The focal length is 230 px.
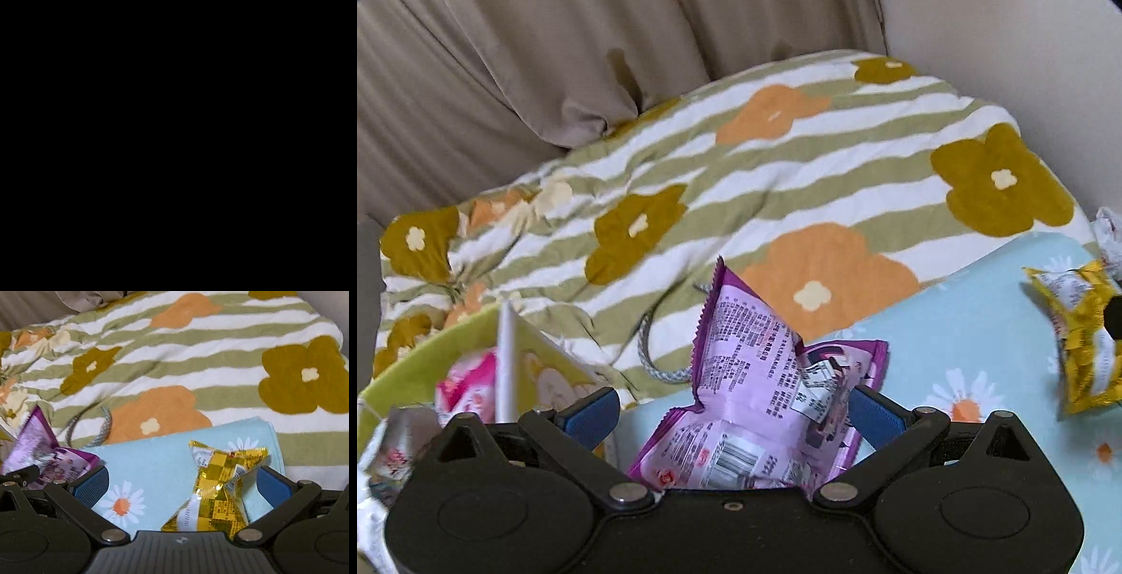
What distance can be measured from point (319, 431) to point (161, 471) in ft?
1.174

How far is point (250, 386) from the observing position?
0.542 meters

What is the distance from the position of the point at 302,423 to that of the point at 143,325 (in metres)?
0.677

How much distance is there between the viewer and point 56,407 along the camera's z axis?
0.697 metres

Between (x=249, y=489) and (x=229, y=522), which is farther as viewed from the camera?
(x=249, y=489)

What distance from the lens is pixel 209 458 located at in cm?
21.8

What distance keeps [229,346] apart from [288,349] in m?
0.176

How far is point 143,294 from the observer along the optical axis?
98.7 cm

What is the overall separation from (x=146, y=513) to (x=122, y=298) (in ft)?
3.738

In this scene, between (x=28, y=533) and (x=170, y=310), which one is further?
(x=170, y=310)

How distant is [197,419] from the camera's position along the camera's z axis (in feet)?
1.762

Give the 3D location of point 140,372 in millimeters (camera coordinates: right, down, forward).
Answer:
(-99, -178, 666)

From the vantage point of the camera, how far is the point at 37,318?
120.7 cm

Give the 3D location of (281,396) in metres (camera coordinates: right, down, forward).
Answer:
(0.251, -0.083, 0.500)

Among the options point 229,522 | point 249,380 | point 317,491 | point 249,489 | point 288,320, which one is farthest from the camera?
point 288,320

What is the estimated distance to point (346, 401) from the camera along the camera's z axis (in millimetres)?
425

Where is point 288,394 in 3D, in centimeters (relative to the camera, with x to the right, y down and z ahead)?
(26.9, -8.6, 49.5)

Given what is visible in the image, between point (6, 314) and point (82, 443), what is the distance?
1.317 m

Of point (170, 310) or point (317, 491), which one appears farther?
point (170, 310)

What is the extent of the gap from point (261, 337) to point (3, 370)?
121.0 cm

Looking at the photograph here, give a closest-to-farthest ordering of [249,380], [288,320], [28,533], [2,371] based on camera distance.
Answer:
[28,533], [249,380], [288,320], [2,371]

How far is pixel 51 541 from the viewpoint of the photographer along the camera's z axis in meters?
0.052

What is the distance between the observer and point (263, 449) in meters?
0.231
